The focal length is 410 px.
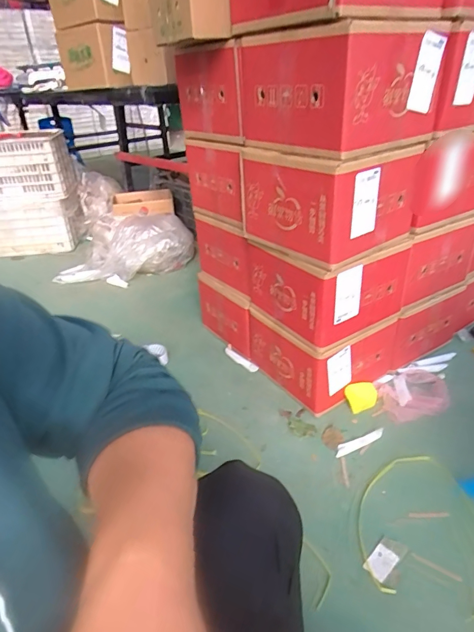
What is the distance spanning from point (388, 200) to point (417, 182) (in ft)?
0.291

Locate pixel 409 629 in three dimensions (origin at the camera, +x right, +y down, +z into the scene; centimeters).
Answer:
(28.4, 51.7, 67.0)

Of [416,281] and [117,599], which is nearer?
[117,599]

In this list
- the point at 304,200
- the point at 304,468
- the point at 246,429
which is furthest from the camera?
the point at 246,429

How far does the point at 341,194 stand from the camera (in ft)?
2.536

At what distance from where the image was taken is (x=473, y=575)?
72.9cm

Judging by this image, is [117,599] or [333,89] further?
[333,89]

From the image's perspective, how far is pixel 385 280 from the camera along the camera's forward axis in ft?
3.198

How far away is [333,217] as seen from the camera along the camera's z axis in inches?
31.15

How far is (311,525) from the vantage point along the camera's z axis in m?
0.820

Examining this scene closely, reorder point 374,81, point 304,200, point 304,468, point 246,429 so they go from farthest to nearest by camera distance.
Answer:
1. point 246,429
2. point 304,468
3. point 304,200
4. point 374,81

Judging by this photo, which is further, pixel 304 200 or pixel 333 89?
pixel 304 200

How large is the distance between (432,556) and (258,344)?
64.1 centimetres

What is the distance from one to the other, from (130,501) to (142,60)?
1.669 m

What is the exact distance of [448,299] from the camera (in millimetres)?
1207

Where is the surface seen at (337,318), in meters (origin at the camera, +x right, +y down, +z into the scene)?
(0.231, 0.005, 0.930)

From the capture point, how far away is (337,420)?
1.061m

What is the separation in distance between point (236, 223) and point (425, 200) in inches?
18.36

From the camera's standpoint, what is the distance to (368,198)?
82.3 cm

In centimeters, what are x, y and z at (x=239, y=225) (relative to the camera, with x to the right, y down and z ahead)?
(0.6, -24.3, 109.3)

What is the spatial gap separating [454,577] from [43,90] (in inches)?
105.70

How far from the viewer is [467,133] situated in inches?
36.60

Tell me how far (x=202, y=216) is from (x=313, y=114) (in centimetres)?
53.7
